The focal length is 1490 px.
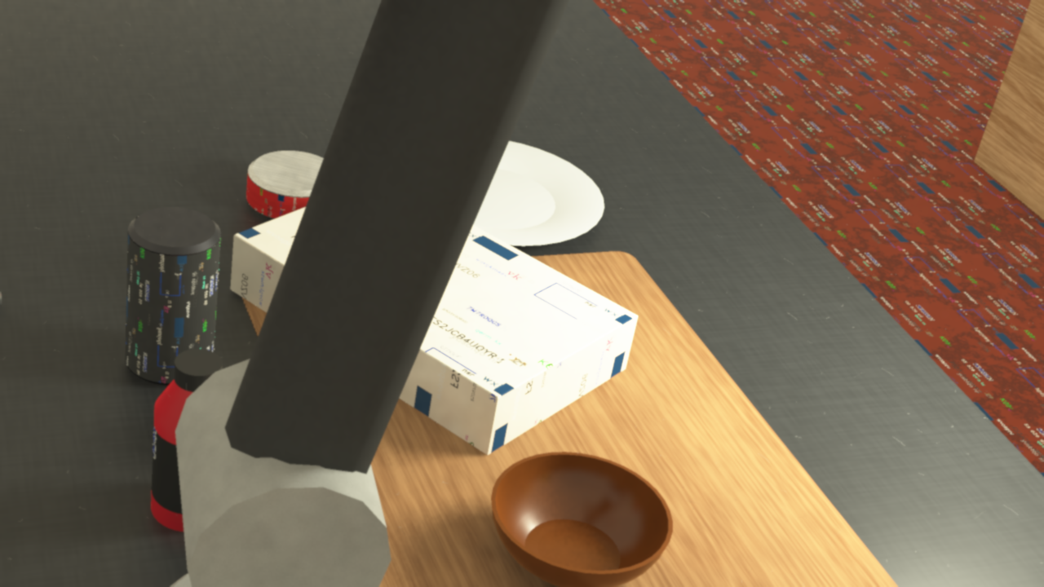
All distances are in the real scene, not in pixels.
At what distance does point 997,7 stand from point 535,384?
3891mm

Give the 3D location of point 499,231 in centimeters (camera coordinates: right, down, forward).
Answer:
(-2.1, -5.8, 138.8)

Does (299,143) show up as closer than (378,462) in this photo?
No

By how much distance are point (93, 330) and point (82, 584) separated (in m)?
0.284

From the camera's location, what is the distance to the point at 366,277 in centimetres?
72.1

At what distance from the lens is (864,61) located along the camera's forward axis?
403.1cm

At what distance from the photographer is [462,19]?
660 millimetres

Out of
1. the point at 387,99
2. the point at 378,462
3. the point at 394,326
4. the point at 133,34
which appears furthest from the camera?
the point at 133,34

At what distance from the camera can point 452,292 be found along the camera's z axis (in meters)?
1.197

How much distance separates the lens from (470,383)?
1.099 m

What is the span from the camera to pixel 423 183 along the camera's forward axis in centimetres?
69.8

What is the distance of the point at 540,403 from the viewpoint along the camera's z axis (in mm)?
1144

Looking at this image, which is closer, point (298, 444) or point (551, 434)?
point (298, 444)

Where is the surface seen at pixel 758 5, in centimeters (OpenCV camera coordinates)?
(67.9, -82.6, 428.0)

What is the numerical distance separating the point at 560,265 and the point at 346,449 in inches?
24.26

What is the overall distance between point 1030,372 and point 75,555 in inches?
86.93

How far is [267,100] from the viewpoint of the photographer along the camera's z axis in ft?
5.139
